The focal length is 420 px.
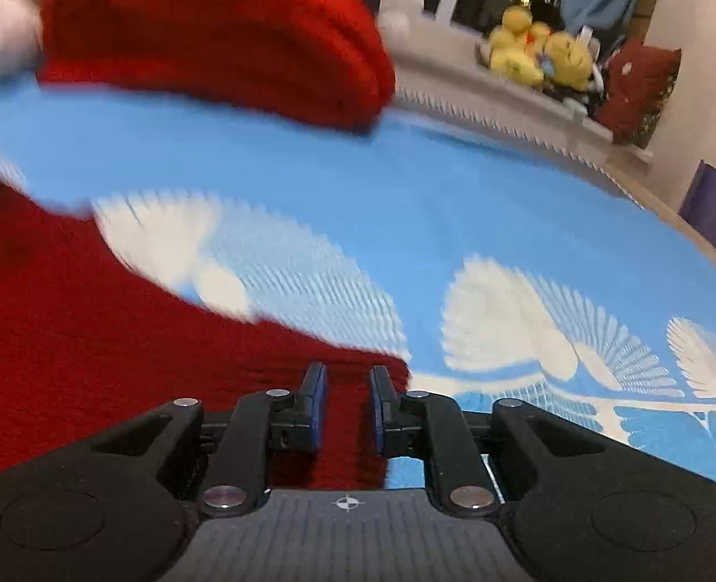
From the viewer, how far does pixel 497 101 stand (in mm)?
1048

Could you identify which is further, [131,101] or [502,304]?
[131,101]

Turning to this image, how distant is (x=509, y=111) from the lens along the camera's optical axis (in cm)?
106.4

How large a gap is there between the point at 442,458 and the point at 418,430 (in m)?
0.023

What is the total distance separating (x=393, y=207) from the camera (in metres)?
0.457

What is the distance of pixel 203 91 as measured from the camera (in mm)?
546

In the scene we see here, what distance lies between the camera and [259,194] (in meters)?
0.396

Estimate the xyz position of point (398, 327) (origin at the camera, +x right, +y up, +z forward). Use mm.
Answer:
(29, -26, 297)

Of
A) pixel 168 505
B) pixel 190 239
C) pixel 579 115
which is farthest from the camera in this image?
pixel 579 115

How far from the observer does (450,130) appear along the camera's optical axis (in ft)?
2.658

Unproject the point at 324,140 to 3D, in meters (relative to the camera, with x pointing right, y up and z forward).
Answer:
(-0.048, 0.219, 0.581)

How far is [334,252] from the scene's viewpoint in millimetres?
352

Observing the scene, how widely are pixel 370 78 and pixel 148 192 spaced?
375mm

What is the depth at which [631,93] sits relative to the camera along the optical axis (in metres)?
1.010

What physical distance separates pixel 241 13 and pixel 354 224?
1.152 feet

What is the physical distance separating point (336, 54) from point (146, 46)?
0.286m

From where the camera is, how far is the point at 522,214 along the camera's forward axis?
1.833ft

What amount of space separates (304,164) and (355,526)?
0.476 m

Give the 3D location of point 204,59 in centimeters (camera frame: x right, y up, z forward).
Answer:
(-22.2, 33.4, 51.0)

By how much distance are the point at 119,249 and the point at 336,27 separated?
0.433m

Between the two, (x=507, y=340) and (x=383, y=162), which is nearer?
(x=507, y=340)

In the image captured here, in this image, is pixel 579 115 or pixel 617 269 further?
pixel 579 115

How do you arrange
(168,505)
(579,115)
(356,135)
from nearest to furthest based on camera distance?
(168,505), (356,135), (579,115)
